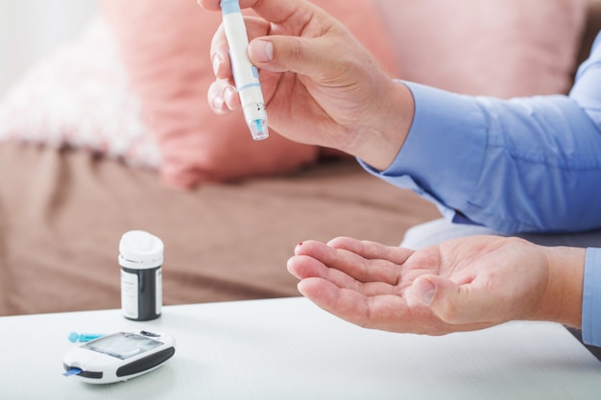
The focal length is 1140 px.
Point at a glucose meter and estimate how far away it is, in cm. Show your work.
Position in the image: (119, 356)
Opposite edges: (63, 366), (175, 344)
Size in the image = sqrt((175 - 63)**2 + (366 - 344)**2) = 114 px
True size ~ 7.5 cm
Distance from the camera = focal length * true size / size in the image = 1140 * 7.5 / 114 = 75.0 cm
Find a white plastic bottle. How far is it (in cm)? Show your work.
Position in the image: (141, 275)
Opposite edges: (139, 230), (142, 319)
Size in the image = sqrt((142 - 139)**2 + (319 - 230)**2) = 89 px
True size ~ 6.5 cm
Distance from the camera = focal length * true size / size in the image = 1140 * 6.5 / 89 = 83.3 cm
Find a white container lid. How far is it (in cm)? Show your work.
Position in the image: (140, 250)
Opposite edges: (119, 247), (162, 254)
Size in the image = sqrt((162 - 119)**2 + (254 - 247)**2) = 44 px
True size ~ 3.2 cm
Distance from the camera = focal length * true size / size in the image = 1140 * 3.2 / 44 = 82.9 cm
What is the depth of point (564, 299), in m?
0.788
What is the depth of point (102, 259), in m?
1.094
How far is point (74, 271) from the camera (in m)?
1.049
